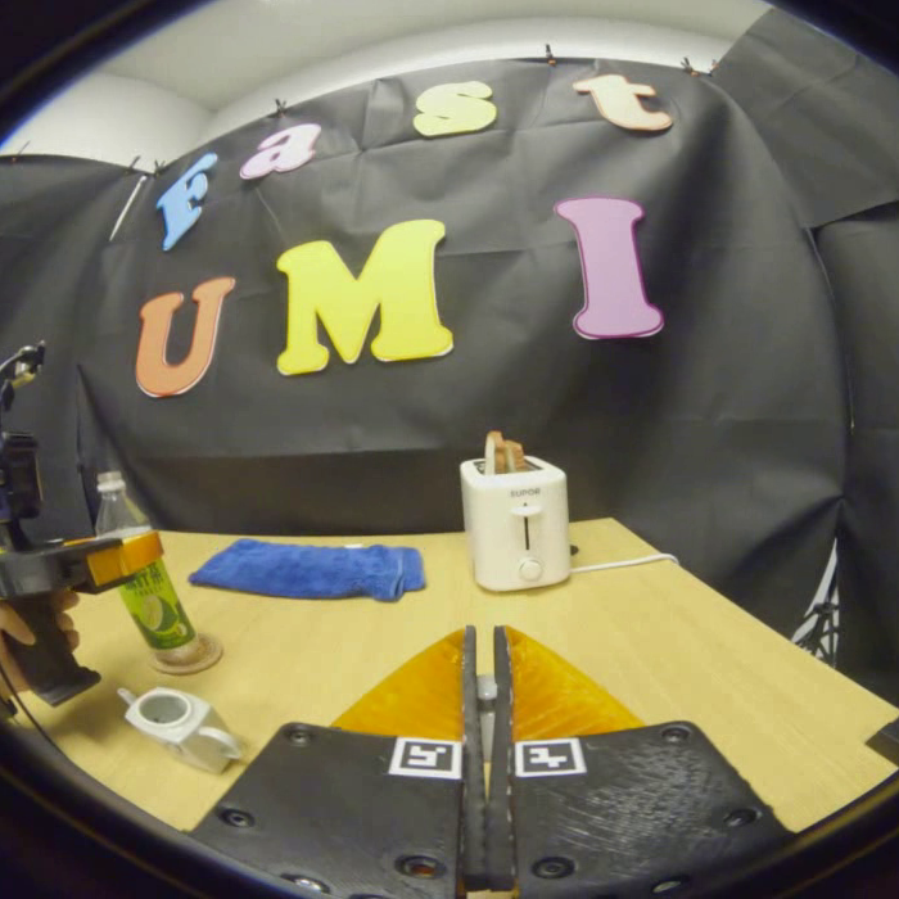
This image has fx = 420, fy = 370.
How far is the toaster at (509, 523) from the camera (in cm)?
52.1
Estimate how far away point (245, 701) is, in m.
0.283
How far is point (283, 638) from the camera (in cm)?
40.8
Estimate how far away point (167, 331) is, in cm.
76.5
